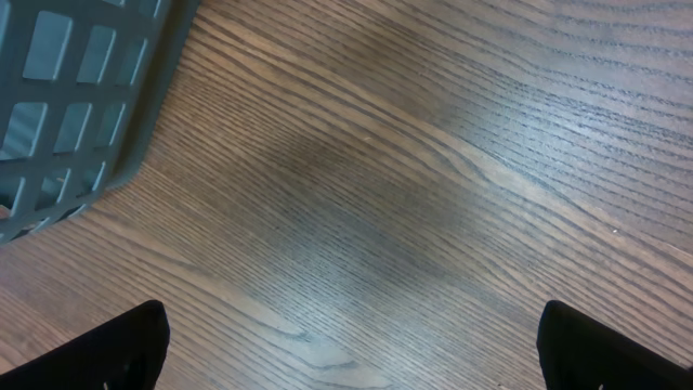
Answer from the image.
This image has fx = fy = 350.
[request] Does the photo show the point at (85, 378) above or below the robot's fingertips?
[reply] below
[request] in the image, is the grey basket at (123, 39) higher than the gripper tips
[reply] yes
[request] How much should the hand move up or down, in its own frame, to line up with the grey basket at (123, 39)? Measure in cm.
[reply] up: 6.6cm
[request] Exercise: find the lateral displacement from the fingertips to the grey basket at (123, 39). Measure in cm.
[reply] left: 10.4cm
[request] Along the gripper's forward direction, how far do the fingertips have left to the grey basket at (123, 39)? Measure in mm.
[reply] 106mm
